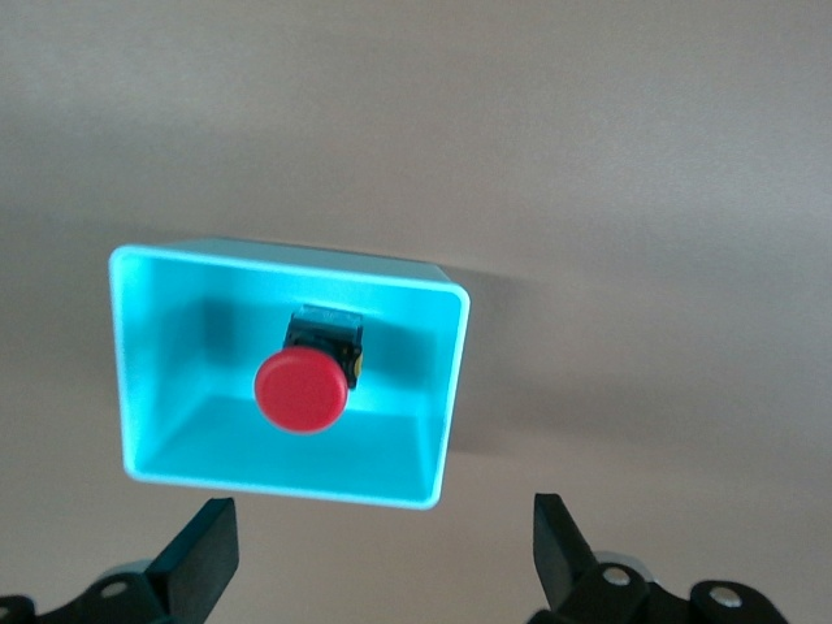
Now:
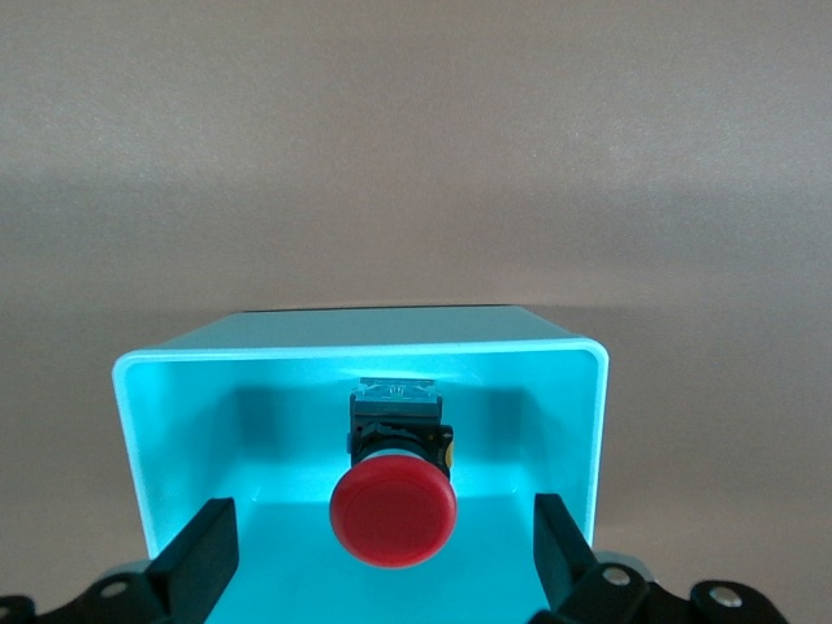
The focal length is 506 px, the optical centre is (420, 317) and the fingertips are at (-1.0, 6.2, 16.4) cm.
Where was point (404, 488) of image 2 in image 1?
[310, 374]
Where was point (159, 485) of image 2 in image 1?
[134, 351]
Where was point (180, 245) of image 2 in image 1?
[173, 176]
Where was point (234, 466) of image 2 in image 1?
[195, 359]
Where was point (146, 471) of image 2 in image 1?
[126, 338]
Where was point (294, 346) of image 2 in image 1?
[256, 259]
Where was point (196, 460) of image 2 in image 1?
[166, 343]
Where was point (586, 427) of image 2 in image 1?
[449, 357]
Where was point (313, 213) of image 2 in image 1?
[282, 167]
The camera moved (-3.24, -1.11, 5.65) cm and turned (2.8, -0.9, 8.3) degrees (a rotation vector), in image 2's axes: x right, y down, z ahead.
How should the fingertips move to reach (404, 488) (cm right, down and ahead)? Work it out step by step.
Same point in image 1: (310, 374)
Lens distortion: small
Without the rotation = (310, 374) rotated by (-2.8, 0.9, -8.3) degrees = (329, 414)
Parallax in x = 329 − 404 = -75 px
Pixels from centre = 329 − 420 = -91 px
Depth = (focal length × move right − pixels from centre × move ahead) / parallax = (506 × (-3.24) − (-91) × 5.65) / (-75) = (-1639.44 − (-514.15)) / (-75) = -1125.29 / (-75) = 15.0 cm
Right of the camera = (x − centre x) × depth / focal length = (404 − 420) × 15.0 / 506 = -0.5 cm
Down from the camera = (y − centre y) × depth / focal length = (488 − 317) × 15.0 / 506 = 5.1 cm
Offset = (right, down, depth) − fingertips = (-0.5, 5.1, 15.0) − (-1.0, 6.2, 16.4) = (0.5, -1.1, -1.4) cm
Is that point where the fingertips would close? maybe
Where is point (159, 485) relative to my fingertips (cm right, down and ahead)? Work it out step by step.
Same point in image 1: (134, 351)
Lens distortion: small
Without the rotation = (134, 351) rotated by (-2.8, 0.9, -8.3) degrees = (152, 416)
Parallax in y = 416 − 485 = -69 px
Pixels from centre = 416 − 317 = 99 px
Depth = (focal length × move down − pixels from centre × move ahead) / parallax = (506 × (-1.11) − 99 × 5.65) / (-69) = (-561.66 − 559.35) / (-69) = -1121.01 / (-69) = 16.2 cm
Right of the camera = (x − centre x) × depth / focal length = (159 − 420) × 16.2 / 506 = -8.4 cm
Down from the camera = (y − centre y) × depth / focal length = (485 − 317) × 16.2 / 506 = 5.4 cm
Offset = (right, down, depth) − fingertips = (-8.4, 5.4, 16.2) − (-1.0, 6.2, 16.4) = (-7.4, -0.8, -0.2) cm
Is that point where the fingertips would close? no
